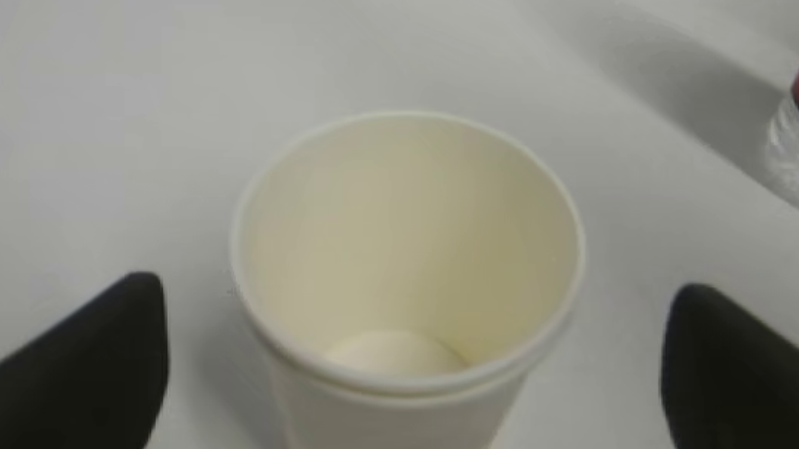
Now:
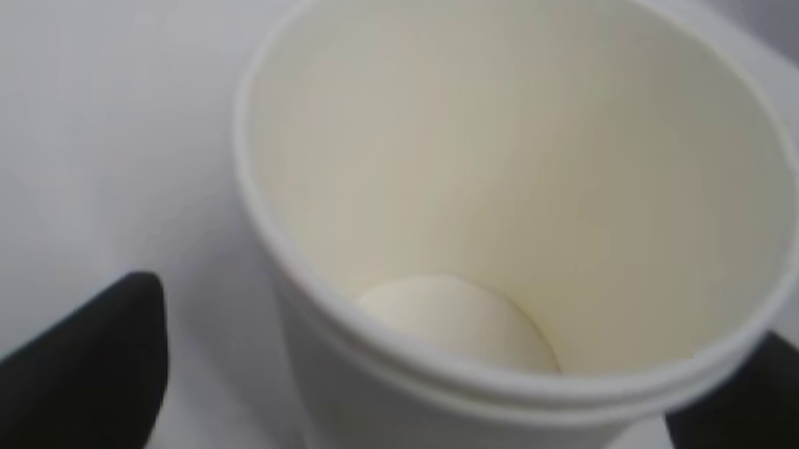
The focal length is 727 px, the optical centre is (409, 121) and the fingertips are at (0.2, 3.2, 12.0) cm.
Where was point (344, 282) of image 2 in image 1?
[314, 333]
